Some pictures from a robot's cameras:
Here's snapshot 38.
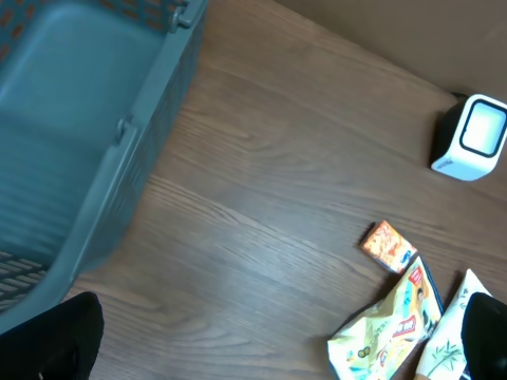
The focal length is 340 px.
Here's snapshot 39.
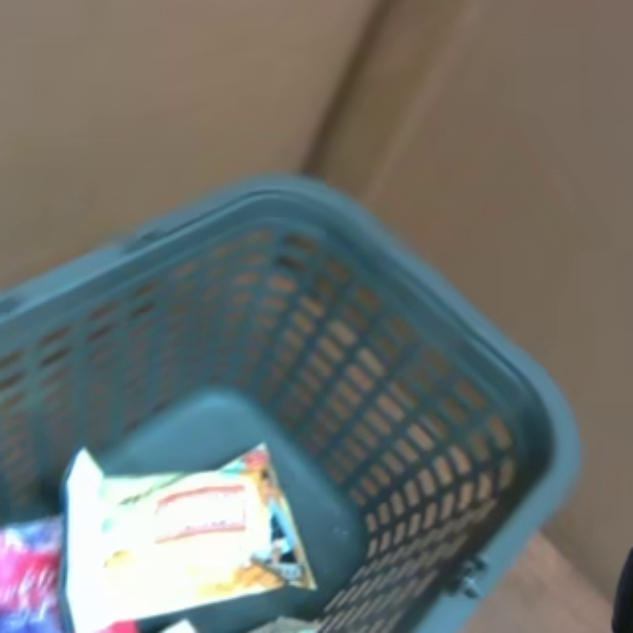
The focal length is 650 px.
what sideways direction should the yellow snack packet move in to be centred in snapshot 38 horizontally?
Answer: left
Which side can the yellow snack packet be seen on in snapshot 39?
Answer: left
